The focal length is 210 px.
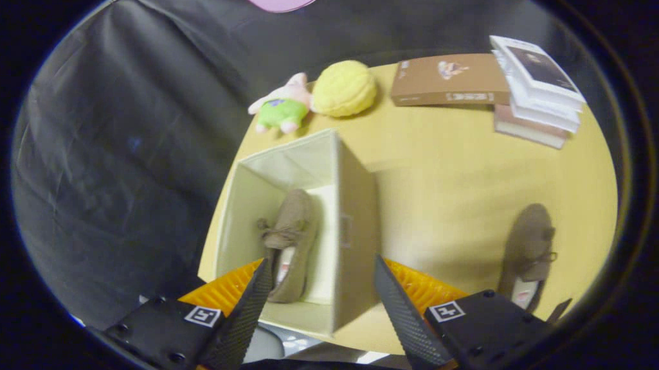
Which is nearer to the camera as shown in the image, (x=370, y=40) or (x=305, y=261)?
(x=305, y=261)

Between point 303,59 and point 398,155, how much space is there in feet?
2.050

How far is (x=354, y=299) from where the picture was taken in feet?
0.697

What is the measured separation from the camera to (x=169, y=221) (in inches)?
28.54

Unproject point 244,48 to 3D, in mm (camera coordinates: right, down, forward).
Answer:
(-344, -641, 637)

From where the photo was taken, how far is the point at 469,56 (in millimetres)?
319

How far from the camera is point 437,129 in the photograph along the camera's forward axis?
0.376 m

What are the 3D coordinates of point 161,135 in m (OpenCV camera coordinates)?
(-0.708, -0.236, 0.657)

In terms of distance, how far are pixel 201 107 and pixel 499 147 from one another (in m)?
1.055

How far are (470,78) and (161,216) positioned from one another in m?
1.160

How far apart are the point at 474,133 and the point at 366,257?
1.096ft

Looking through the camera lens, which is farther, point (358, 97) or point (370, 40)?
point (370, 40)

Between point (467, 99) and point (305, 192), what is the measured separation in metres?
0.389

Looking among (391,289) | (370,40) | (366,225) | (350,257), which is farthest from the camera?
(370,40)

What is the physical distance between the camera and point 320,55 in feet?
2.168

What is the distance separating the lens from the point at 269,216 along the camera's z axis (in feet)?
1.292

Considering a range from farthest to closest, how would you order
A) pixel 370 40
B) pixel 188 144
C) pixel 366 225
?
pixel 188 144
pixel 370 40
pixel 366 225

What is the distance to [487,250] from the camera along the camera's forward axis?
0.238 m

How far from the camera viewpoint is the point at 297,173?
373 mm

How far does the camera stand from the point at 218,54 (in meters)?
0.642

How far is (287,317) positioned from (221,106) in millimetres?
966

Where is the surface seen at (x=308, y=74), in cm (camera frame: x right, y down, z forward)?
(-8.2, -52.5, 75.8)

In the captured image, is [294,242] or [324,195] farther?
[324,195]
